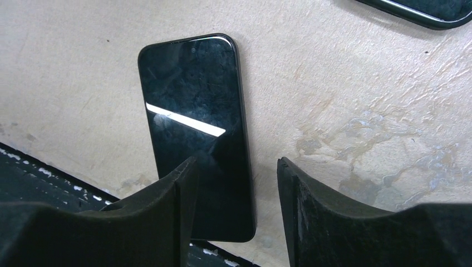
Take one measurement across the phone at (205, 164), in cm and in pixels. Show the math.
Real size ≈ 14.5 cm
Edge pixels: (184, 39), (218, 240)
Apparent size = sqrt((218 - 184)^2 + (240 - 39)^2) = 204 px
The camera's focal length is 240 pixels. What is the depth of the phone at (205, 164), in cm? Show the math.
Depth = focal length * real size / apparent size = 240 * 14.5 / 204 = 17.1 cm
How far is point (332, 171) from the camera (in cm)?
16.0
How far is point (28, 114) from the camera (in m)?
0.209
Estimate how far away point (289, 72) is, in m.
0.153
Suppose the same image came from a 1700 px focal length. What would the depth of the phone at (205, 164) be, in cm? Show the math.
Depth = focal length * real size / apparent size = 1700 * 14.5 / 204 = 120.8 cm
